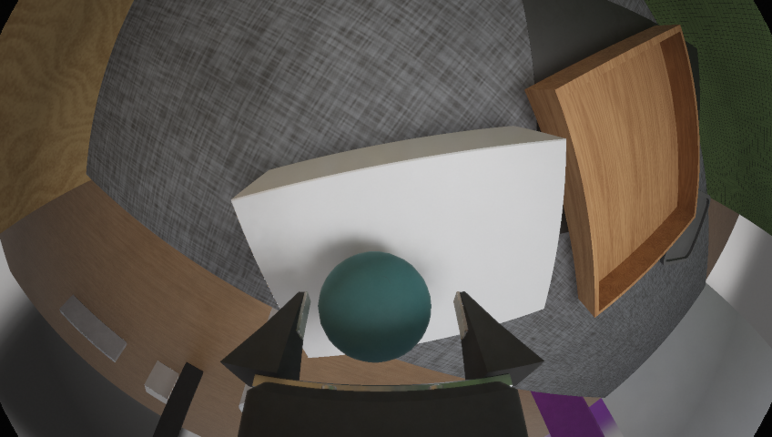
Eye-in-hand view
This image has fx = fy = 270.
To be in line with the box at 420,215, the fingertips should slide 21 millimeters right.
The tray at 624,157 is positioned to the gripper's right.
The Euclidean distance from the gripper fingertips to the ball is 23 millimeters.
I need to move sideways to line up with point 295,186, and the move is 44 millimeters left.
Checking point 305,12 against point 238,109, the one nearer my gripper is point 238,109.
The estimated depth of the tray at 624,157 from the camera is 201 millimeters.
